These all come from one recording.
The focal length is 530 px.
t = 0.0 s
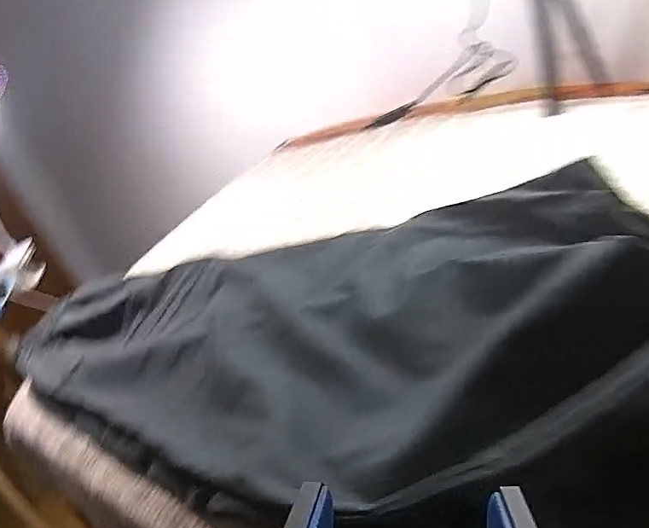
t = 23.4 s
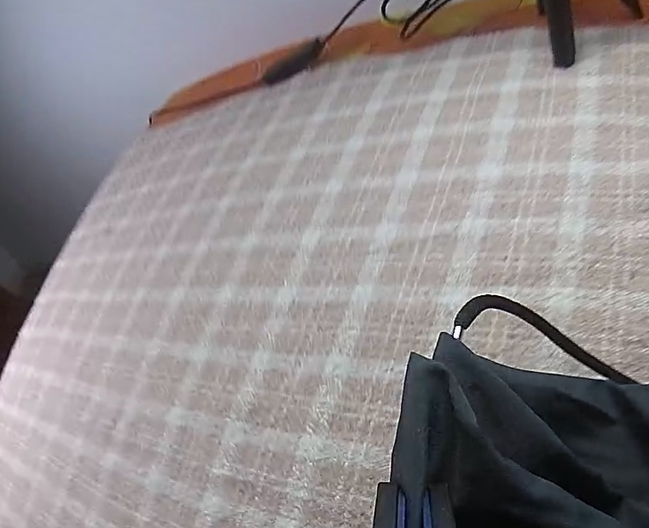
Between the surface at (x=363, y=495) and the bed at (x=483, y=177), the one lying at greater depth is the bed at (x=483, y=177).
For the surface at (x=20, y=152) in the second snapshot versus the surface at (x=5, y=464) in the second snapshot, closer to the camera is the surface at (x=5, y=464) in the second snapshot.
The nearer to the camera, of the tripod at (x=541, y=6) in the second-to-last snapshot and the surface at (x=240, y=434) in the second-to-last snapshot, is the surface at (x=240, y=434) in the second-to-last snapshot.
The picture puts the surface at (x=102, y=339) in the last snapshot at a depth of 14.4 inches.
